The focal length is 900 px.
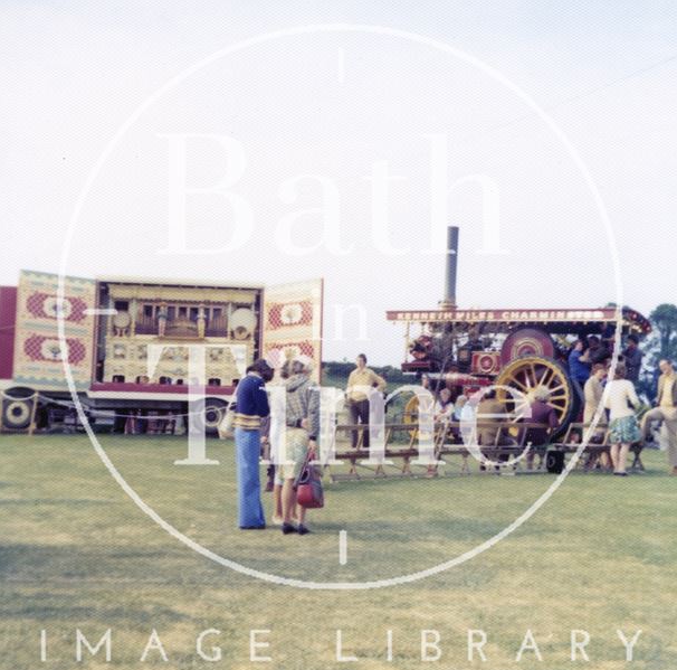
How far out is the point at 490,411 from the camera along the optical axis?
13260 millimetres

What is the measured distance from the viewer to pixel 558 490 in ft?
34.1

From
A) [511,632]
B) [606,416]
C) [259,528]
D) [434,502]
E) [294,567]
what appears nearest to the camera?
[511,632]

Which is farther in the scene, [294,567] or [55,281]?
[55,281]

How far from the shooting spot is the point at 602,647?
427 centimetres

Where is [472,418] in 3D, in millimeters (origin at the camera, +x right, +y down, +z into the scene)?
(1933, 1213, 13073)

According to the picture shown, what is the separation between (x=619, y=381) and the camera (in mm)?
12204

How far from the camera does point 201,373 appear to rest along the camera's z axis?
19.2 meters

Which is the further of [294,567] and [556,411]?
[556,411]

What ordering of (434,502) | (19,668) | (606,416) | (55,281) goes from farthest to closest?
(55,281) > (606,416) > (434,502) > (19,668)

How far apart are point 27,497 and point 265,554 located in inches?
140

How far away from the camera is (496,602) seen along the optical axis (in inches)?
200

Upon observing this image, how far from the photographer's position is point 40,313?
59.9 feet

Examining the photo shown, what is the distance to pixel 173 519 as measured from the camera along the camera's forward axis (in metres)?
7.67

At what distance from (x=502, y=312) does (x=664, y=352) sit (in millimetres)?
48947

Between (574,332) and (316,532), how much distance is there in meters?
9.79

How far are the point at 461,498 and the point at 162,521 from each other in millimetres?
3520

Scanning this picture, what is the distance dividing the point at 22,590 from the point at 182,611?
1023mm

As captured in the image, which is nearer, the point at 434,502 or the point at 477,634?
the point at 477,634

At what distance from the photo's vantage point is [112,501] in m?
8.69

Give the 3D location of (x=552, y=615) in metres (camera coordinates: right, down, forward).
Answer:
(1.14, 1.50, 4.82)

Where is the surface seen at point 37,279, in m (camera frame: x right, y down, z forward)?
(-6.09, -1.13, 18.26)

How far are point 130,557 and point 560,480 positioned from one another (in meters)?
6.89
